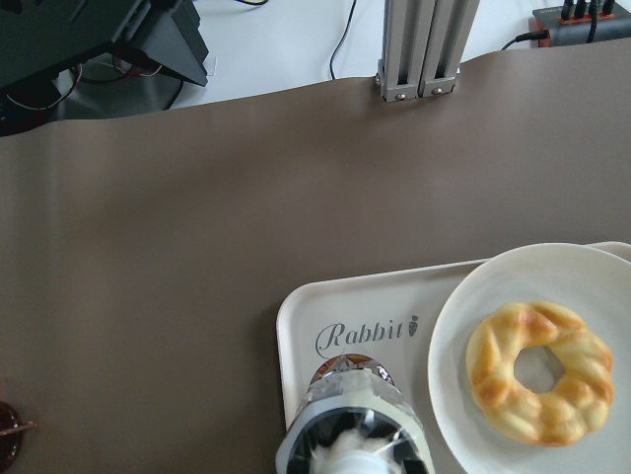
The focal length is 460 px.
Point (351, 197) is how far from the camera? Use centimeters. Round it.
Somewhere near 41cm.
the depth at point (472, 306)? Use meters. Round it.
I'd estimate 0.37m.
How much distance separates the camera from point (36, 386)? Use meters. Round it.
It's roughly 0.40m from the lens.
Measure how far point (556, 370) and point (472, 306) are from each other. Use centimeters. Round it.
8cm
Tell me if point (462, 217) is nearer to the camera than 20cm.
Nope.
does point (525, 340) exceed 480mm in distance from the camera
Nope.
